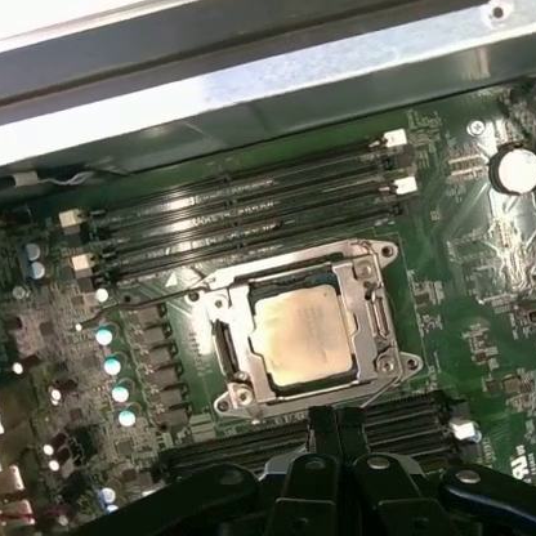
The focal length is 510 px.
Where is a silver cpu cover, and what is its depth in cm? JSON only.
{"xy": [300, 320], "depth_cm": 23.6}
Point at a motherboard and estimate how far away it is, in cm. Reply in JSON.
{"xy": [396, 264], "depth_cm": 24.2}
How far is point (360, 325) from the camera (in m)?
0.24
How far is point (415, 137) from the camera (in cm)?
23.5
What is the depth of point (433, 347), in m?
0.24
